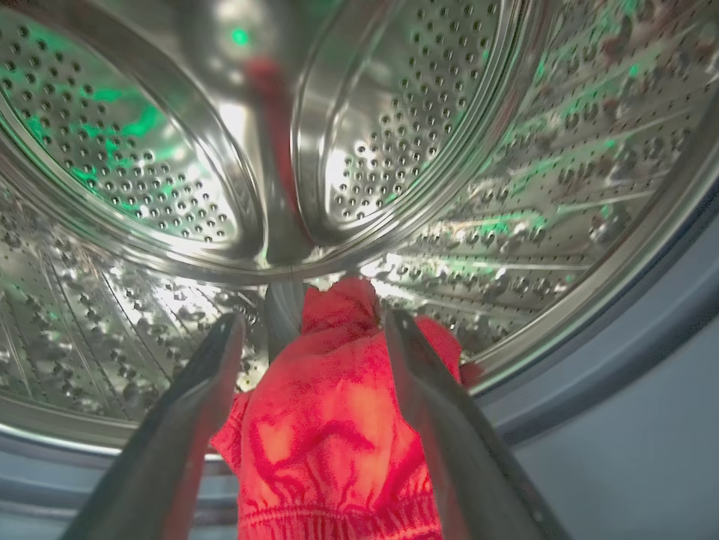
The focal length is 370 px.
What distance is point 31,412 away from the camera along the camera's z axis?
0.156 metres

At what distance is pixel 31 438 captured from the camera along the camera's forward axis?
0.486ft

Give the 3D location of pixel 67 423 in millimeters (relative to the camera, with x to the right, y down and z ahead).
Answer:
(-148, 78, 162)

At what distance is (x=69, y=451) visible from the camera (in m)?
0.152

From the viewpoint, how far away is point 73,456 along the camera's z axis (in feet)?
0.499

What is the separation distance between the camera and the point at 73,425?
163 millimetres

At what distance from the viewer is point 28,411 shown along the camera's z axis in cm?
15.6

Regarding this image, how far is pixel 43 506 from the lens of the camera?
5.16 inches

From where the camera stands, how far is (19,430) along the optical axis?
148 millimetres

